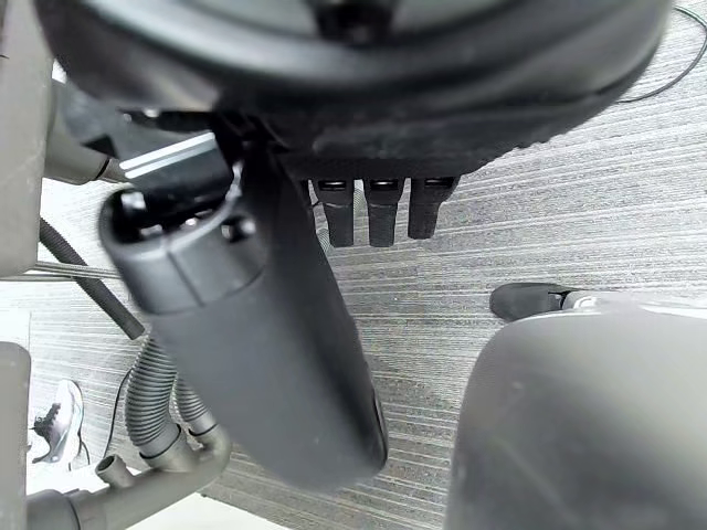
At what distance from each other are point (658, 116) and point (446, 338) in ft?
1.539

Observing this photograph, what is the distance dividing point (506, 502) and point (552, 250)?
0.531 m

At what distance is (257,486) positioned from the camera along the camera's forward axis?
0.770 m

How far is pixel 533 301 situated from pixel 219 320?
21.22 inches

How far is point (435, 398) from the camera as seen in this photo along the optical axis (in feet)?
2.006

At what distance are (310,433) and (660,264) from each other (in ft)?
1.987

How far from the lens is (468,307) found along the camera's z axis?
0.592 metres

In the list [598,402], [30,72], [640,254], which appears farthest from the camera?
[640,254]

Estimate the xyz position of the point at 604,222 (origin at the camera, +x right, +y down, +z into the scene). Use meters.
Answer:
(0.377, -0.074, 0.508)

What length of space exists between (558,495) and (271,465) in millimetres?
77

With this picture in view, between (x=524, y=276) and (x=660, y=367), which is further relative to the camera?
(x=524, y=276)

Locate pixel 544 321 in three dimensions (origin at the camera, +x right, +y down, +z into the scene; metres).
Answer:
(0.081, 0.022, 0.145)

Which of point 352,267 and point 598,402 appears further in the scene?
point 352,267

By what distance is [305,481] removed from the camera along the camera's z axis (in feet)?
0.249

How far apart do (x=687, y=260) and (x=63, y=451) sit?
164.0 cm

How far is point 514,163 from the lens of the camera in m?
0.570

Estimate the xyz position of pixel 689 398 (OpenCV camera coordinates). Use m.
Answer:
(0.109, 0.042, 0.108)

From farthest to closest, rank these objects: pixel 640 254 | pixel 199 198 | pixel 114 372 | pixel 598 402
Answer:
pixel 114 372 > pixel 640 254 > pixel 598 402 > pixel 199 198

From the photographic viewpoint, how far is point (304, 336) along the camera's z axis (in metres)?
0.061

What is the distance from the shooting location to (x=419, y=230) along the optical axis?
16.4cm

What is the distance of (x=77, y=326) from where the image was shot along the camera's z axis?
3.714 feet

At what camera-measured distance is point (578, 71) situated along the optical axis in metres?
0.047

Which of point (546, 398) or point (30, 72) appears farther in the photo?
point (30, 72)
